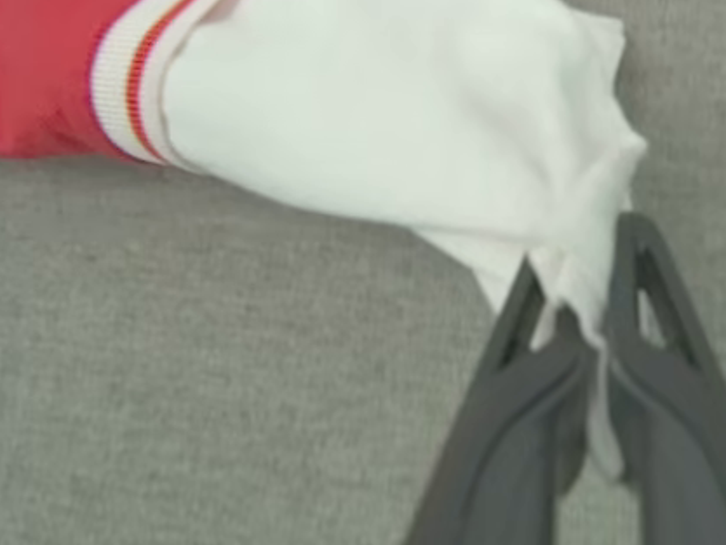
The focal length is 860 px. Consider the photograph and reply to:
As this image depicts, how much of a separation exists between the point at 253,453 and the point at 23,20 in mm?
105

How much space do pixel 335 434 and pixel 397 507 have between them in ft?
0.061

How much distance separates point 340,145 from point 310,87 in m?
0.013

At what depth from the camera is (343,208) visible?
149 mm

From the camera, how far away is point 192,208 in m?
0.196

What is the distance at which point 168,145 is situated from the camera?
0.169 metres

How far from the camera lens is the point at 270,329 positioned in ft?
0.588

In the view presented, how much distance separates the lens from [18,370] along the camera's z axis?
205 millimetres

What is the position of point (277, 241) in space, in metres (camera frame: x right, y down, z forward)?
(-0.017, -0.007, 0.184)

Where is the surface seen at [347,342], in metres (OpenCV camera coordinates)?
(-0.002, 0.013, 0.171)

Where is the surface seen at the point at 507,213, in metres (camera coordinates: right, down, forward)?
(0.021, -0.009, 0.124)

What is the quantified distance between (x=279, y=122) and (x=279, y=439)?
2.39 inches

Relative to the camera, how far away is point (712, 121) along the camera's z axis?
0.497ft

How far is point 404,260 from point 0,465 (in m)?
0.096

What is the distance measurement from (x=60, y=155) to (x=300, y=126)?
0.275 ft

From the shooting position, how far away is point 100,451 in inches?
7.49

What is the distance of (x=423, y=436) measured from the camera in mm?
160

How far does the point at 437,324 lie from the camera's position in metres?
0.164
